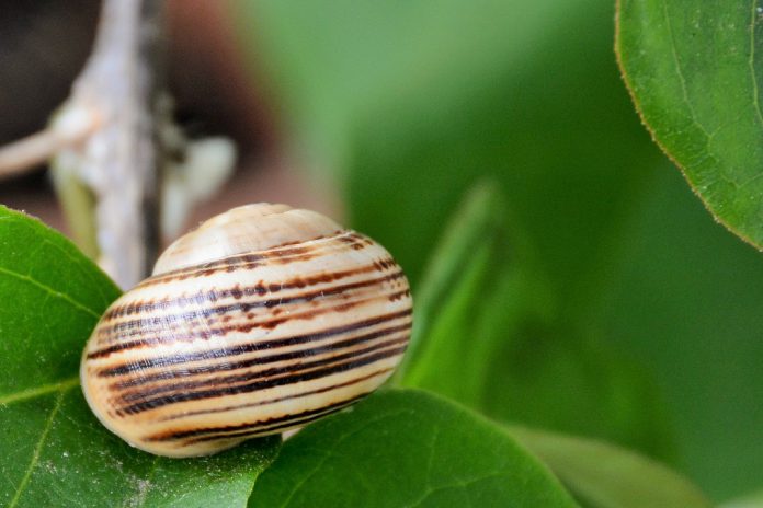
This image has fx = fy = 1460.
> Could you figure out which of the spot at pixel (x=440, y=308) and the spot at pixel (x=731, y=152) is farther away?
spot at pixel (x=440, y=308)
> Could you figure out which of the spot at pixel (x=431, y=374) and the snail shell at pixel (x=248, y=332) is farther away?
spot at pixel (x=431, y=374)
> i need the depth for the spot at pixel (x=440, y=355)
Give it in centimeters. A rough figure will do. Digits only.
10
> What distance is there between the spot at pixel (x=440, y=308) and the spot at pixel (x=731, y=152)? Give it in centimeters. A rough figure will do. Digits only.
4
